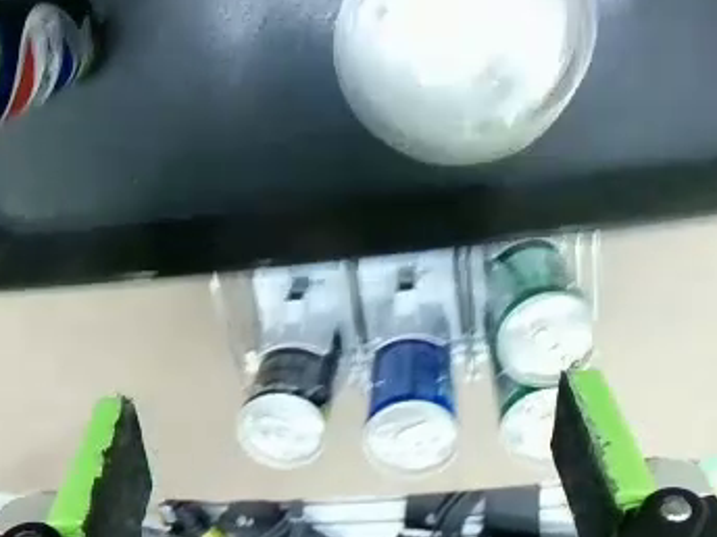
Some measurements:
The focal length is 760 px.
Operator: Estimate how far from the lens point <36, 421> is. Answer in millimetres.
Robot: roughly 597 mm
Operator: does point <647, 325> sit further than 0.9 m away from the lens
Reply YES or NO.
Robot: NO
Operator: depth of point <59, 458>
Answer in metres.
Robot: roughly 0.610 m
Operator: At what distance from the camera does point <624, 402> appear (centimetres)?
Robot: roughly 54.8 cm
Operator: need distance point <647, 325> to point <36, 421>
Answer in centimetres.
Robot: roughly 49.6 cm
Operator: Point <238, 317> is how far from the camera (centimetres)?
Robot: roughly 53.9 cm
